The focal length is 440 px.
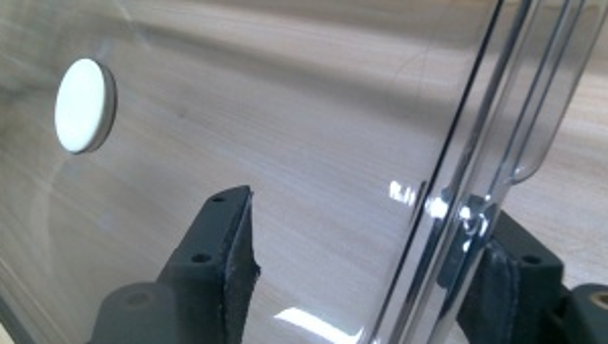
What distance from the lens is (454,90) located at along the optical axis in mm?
161

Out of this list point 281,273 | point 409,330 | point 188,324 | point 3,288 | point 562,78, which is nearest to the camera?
point 188,324

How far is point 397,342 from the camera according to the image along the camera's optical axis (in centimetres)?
10.9

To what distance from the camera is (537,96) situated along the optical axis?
0.409 ft

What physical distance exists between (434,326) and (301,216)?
72mm

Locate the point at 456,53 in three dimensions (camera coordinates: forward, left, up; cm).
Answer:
(16.9, -5.8, 4.4)

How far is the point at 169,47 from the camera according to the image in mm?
252

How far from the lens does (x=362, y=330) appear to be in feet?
0.426

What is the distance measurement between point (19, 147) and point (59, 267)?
0.354 ft

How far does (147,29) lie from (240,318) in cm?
23.7

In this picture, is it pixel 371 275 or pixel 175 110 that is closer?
pixel 371 275

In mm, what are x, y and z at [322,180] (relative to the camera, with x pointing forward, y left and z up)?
(164, -7, -3)

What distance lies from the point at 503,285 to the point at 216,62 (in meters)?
0.188

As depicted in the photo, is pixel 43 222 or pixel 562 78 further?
pixel 43 222

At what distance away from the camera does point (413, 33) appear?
183 millimetres

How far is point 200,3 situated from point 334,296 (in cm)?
19.8

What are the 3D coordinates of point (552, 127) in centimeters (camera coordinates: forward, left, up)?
(12.6, -7.1, 1.3)

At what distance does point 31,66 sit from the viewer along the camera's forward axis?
0.316 m

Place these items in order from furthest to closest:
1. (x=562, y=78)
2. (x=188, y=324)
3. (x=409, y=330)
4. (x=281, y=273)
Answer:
(x=281, y=273) > (x=562, y=78) > (x=409, y=330) > (x=188, y=324)

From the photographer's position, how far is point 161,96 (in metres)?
0.232

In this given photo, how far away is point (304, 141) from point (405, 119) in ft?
0.133

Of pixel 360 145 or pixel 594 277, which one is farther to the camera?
pixel 360 145

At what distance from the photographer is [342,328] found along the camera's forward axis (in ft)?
0.435
